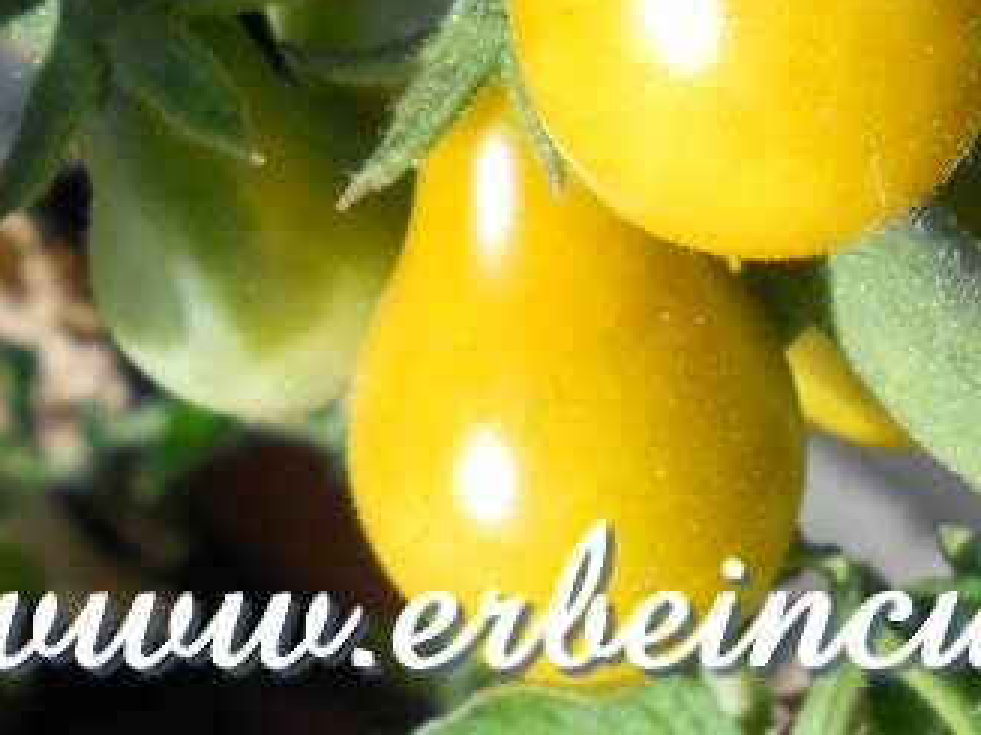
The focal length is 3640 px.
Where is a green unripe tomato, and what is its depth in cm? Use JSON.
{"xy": [238, 244], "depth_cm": 25.6}
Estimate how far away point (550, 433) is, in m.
0.239
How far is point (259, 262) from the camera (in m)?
0.257
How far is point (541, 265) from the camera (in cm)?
24.1
